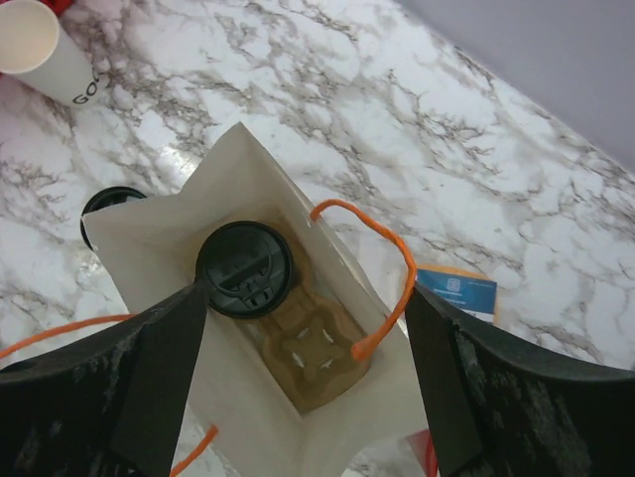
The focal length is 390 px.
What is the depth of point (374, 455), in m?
0.457
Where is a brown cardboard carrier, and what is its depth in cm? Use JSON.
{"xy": [316, 350], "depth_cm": 44.7}
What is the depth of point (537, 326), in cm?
47.2
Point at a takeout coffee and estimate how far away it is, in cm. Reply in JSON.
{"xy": [244, 268], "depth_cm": 35.3}
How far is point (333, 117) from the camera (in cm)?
51.6
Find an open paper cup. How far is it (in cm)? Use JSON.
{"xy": [40, 48], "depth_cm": 43.8}
